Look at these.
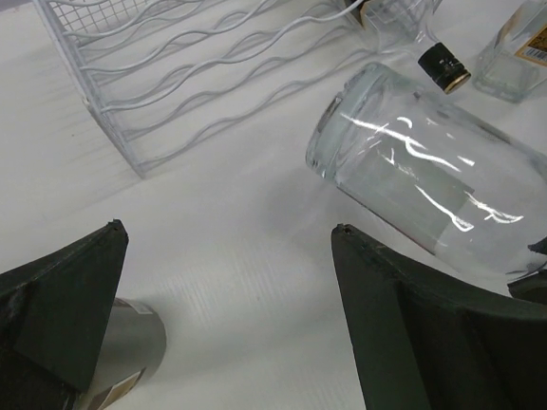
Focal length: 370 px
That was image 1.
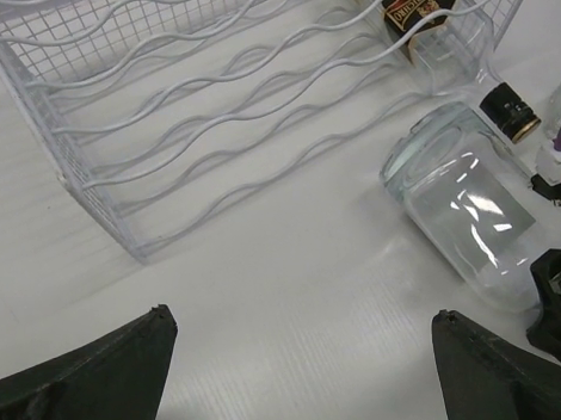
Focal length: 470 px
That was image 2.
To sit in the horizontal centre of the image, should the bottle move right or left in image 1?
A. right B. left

B. left

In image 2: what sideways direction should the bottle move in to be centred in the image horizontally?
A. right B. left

B. left

